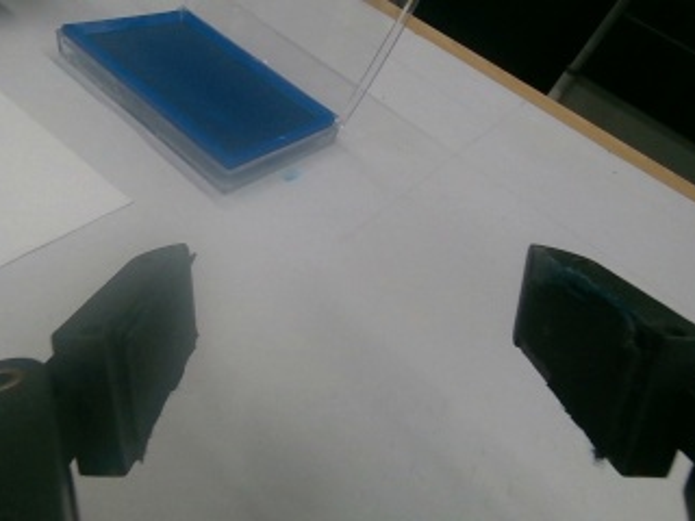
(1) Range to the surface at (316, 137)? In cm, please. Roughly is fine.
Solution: 26 cm.
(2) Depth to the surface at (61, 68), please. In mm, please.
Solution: 242 mm.
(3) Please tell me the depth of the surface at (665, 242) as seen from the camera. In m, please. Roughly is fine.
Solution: 0.33 m.
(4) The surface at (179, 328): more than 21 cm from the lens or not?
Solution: No.
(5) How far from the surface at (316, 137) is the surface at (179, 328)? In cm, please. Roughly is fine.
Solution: 19 cm.
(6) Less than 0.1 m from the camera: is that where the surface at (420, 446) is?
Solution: No.
